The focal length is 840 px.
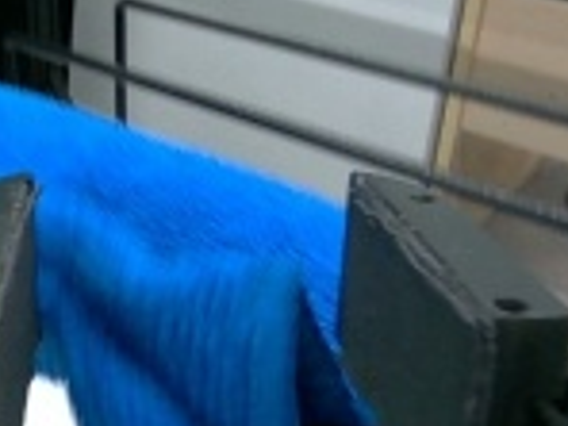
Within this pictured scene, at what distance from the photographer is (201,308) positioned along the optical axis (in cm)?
14.6

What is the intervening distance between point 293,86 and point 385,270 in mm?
1530

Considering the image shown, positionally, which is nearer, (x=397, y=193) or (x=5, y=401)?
(x=5, y=401)

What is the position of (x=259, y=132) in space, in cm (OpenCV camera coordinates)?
(-5.4, -15.9, 166.3)

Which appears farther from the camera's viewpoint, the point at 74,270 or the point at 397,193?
the point at 74,270

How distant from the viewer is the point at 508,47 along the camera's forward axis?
4.682 ft

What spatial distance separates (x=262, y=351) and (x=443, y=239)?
5.8 centimetres

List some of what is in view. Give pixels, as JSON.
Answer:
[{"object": "towel", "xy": [90, 201]}]

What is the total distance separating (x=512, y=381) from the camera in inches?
3.08

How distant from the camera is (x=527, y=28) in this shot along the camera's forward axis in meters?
1.396

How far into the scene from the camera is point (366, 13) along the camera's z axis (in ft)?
4.825

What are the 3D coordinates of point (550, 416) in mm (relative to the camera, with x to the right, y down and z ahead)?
(22, 17, 78)

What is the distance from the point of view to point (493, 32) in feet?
4.692

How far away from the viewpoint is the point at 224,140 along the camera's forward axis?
5.670 ft

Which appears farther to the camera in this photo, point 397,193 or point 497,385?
point 397,193

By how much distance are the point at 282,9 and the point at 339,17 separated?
4.70 inches

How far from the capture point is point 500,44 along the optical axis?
56.42 inches

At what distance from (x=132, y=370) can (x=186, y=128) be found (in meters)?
1.644
